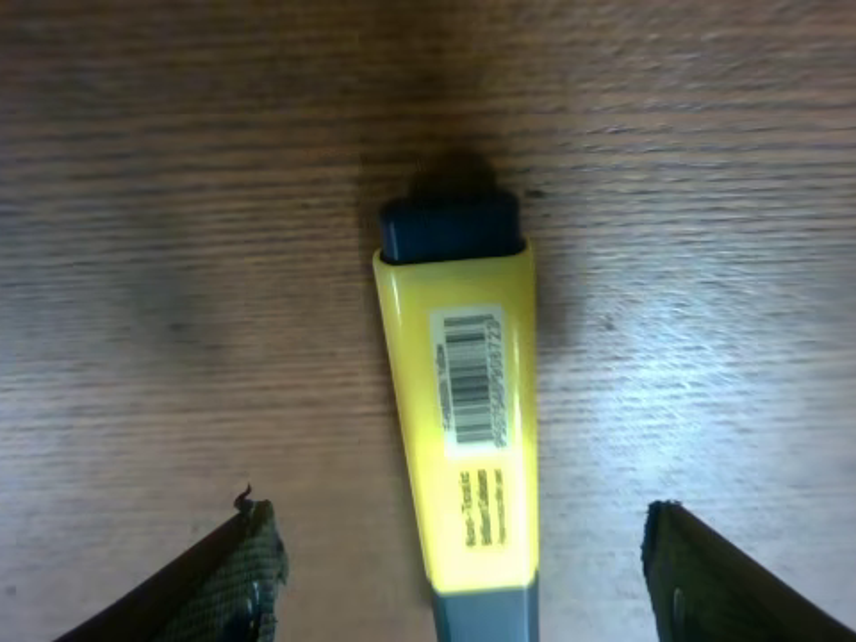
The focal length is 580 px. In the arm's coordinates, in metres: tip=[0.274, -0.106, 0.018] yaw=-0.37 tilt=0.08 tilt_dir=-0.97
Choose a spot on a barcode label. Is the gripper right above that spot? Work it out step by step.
Barcode label: at (473, 378)
Where the gripper would land: (461, 469)
Offset right in the image ≈ 0.002 m
Offset up in the image ≈ 0.020 m
Image right, in the arm's axes = (cos(yaw), sin(yaw)) = (cos(-0.37), sin(-0.37)) = (0.932, -0.362)
Image up, in the arm's axes = (-sin(yaw), cos(yaw)) = (0.362, 0.932)
Move = offset right · image right + offset up · image up = 0.002 · (0.932, -0.362) + 0.020 · (0.362, 0.932) = (0.009, 0.018) m
New position = tip + move = (0.274, -0.106) + (0.009, 0.018) = (0.283, -0.088) m
Distance to move = √(0.009² + 0.018²) = 0.02012 m
Lined up (within 0.02 m)? 0.02012 ≥ 0.02, so no
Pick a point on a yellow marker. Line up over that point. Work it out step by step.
Yellow marker: at (471, 444)
Where the gripper would land: (461, 469)
Offset right in the image ≈ 0.002 m
Offset up in the image ≈ 0.005 m
Image right, in the arm's axes = (cos(yaw), sin(yaw)) = (cos(-0.37), sin(-0.37)) = (0.932, -0.362)
Image up, in the arm's axes = (-sin(yaw), cos(yaw)) = (0.362, 0.932)
Move = offset right · image right + offset up · image up = 0.002 · (0.932, -0.362) + 0.005 · (0.362, 0.932) = (0.004, 0.004) m
New position = tip + move = (0.274, -0.106) + (0.004, 0.004) = (0.278, -0.102) m
Distance to move = √(0.004² + 0.004²) = 0.006 m
Lined up before moving (within 0.02 m)? 0.006 < 0.02, so yes
